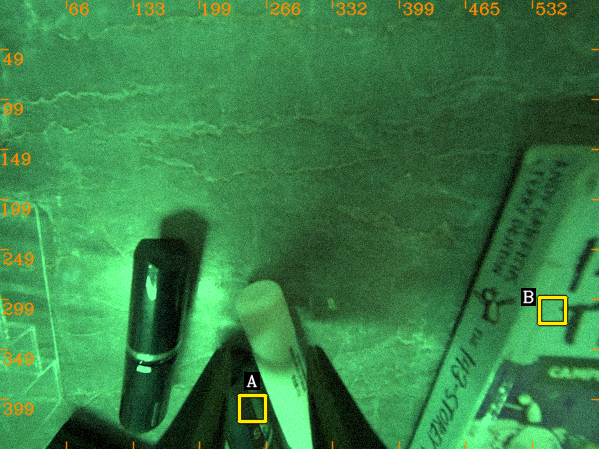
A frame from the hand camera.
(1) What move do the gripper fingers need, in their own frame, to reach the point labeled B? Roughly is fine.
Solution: 9 centimeters right, 3 centimeters up, 0 centimeters back.
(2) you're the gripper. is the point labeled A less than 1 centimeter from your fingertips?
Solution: No.
